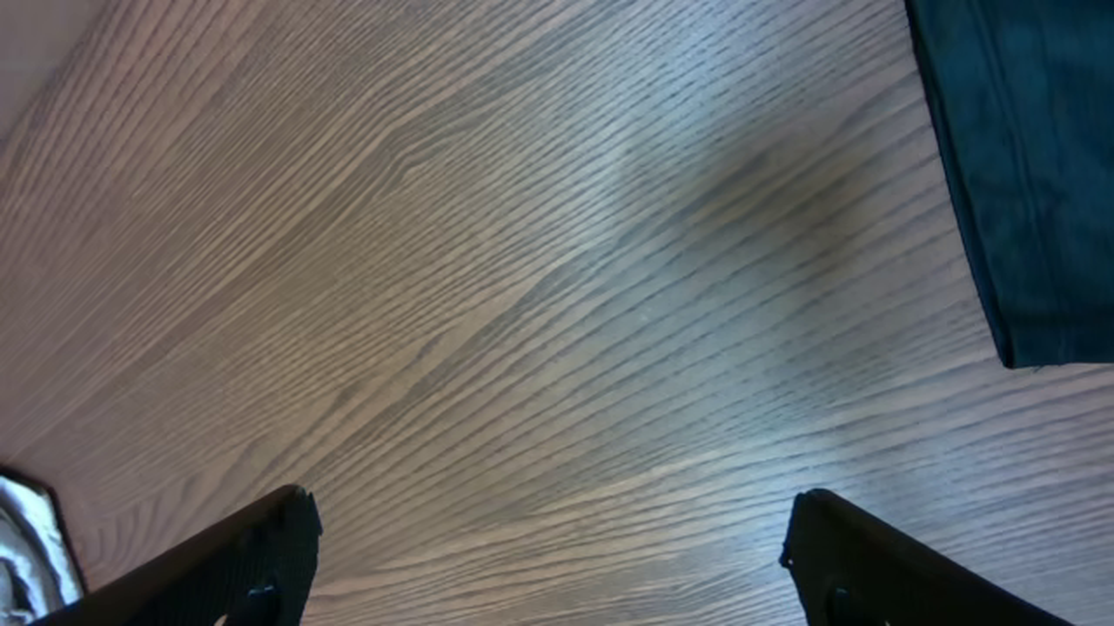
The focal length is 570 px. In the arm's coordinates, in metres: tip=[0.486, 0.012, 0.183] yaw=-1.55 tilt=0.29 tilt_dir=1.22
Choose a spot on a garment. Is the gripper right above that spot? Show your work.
Garment: at (1015, 54)
Where the gripper would land: (663, 262)
Offset right in the picture ~ 0.120 m
Offset up in the picture ~ 0.087 m
Picture right, in the arm's axes = (cos(yaw), sin(yaw)) = (cos(-1.55), sin(-1.55)) = (0.021, -1.000)
Picture up, in the arm's axes = (-sin(yaw), cos(yaw)) = (1.000, 0.021)
Move = offset right * picture right + offset up * picture up = 0.120 * (0.021, -1.000) + 0.087 * (1.000, 0.021) = (0.090, -0.118) m
Target = tip + move = (0.486, 0.012) + (0.090, -0.118) = (0.576, -0.106) m
Distance to move = sqrt(0.090**2 + (-0.118)**2) = 0.148 m
Lined up (within 0.02 m)? 0.148 >= 0.02, so no
